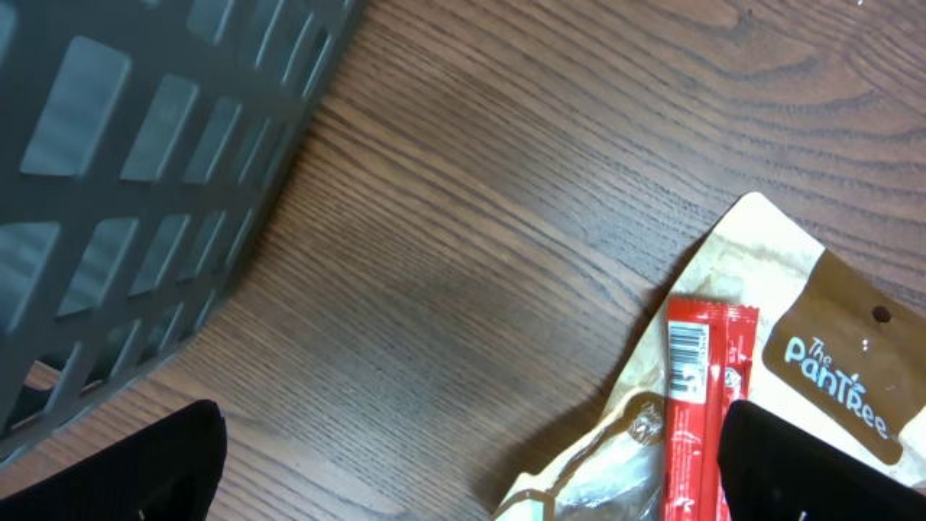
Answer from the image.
To keep the red stick pack at (712, 327) in the shot while discarding one half, left or right, which half goes?
=> left
Would nudging the packet at (837, 378) a little to the left in the camera's view make the gap between the packet at (837, 378) and the gripper smaller or larger?
=> smaller
